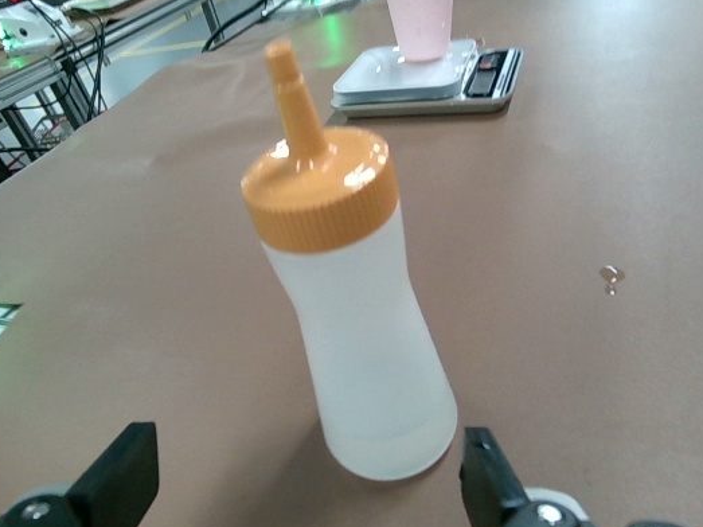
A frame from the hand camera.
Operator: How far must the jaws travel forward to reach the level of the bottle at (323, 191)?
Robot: 0.6cm
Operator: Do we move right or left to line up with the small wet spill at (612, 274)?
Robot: right
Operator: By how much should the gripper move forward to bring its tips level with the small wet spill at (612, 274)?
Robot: 16.6cm
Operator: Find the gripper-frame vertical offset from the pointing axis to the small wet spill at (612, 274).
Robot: up: 2.3cm
